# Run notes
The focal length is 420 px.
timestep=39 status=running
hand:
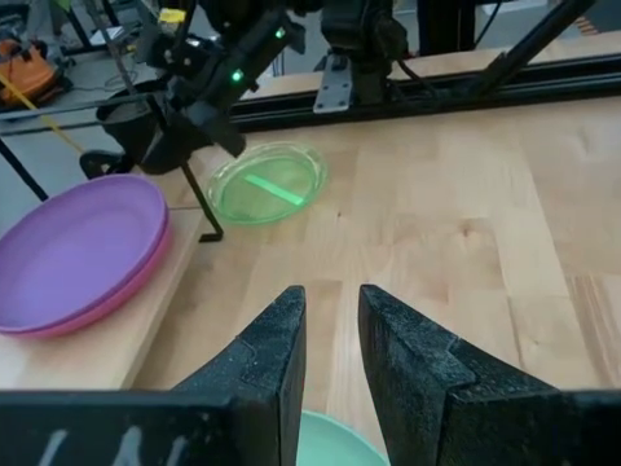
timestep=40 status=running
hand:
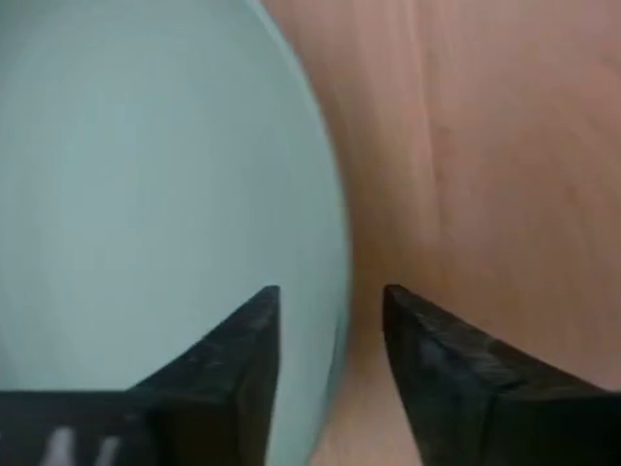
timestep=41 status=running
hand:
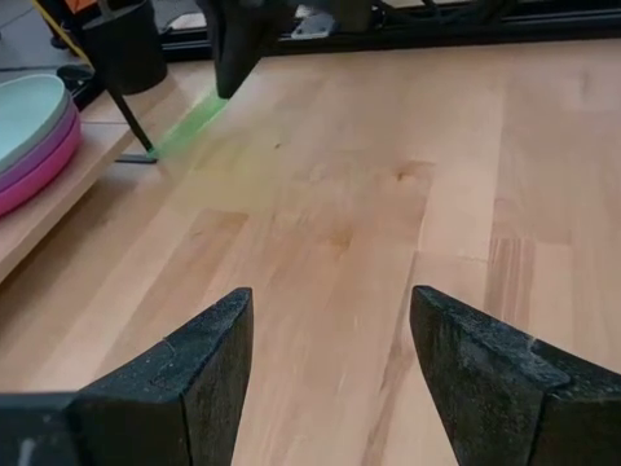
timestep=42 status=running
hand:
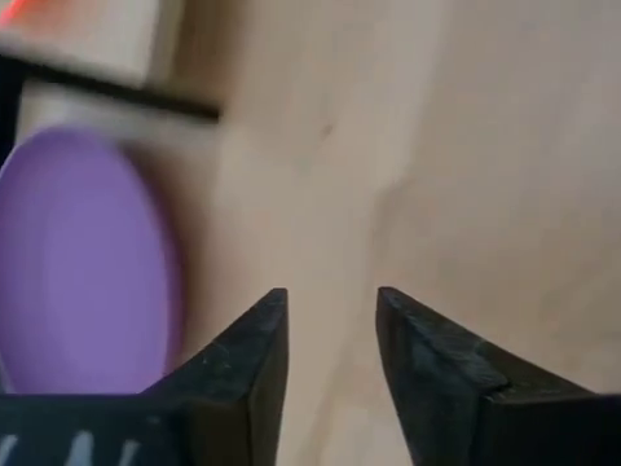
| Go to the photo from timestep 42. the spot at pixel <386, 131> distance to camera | 17 centimetres. |
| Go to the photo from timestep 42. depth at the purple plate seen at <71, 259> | 26 centimetres. |
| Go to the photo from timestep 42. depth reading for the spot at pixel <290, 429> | 20 centimetres. |
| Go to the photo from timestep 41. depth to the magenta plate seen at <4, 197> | 33 centimetres. |
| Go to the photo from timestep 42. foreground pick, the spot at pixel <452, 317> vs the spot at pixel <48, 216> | The spot at pixel <452, 317>. |
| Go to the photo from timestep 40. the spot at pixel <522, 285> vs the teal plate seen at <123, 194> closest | The spot at pixel <522, 285>. |
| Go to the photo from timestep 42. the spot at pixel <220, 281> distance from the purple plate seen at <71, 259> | 12 centimetres. |
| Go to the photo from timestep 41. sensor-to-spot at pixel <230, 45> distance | 30 centimetres. |
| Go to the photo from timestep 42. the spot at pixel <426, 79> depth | 16 centimetres. |
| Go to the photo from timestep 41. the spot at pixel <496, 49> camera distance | 46 centimetres. |
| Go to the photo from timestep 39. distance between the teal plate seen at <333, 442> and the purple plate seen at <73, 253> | 31 centimetres. |
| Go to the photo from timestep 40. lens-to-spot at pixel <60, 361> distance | 17 centimetres. |
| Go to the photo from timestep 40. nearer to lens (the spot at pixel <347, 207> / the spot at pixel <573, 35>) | The spot at pixel <573, 35>. |
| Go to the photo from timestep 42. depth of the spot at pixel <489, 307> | 15 centimetres. |
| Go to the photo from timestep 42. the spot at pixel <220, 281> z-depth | 21 centimetres. |
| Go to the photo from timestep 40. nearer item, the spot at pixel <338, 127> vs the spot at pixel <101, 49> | The spot at pixel <338, 127>. |
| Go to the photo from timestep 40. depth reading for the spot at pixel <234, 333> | 8 centimetres. |
